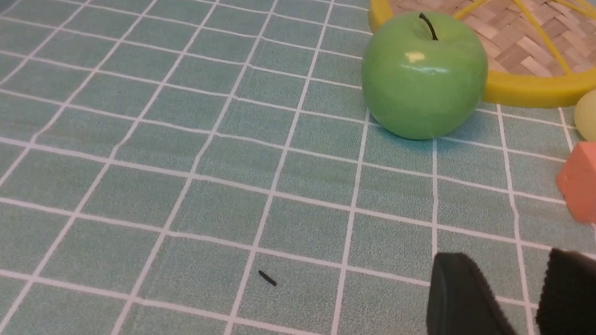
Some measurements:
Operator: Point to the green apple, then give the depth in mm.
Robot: x=423, y=74, 290 mm
